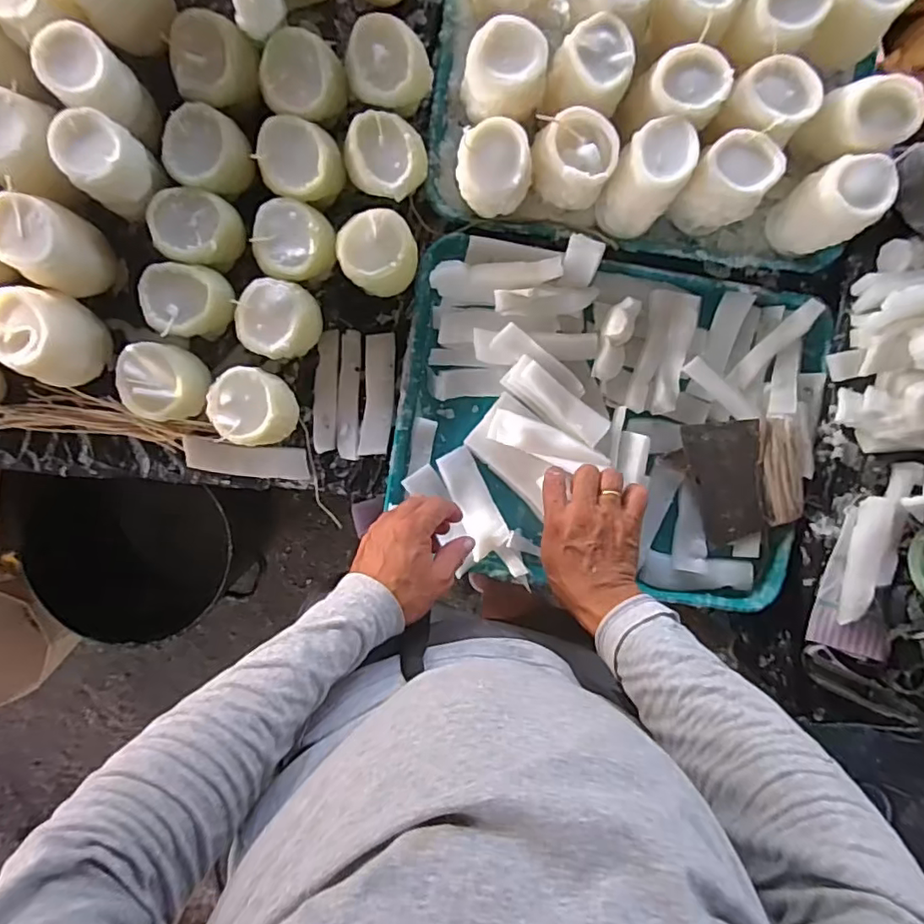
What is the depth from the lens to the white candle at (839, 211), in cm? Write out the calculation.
Edge pixels: (767, 242), (896, 170)
Physical size across the line of sight ≈ 14.4 cm
Size in the image = √((896 − 767)² + (242 − 170)²) = 148 px
Focal length ≈ 580 px
Depth = focal length × physical size / size in the image = 580 × 14.4 / 148 = 56.4 cm
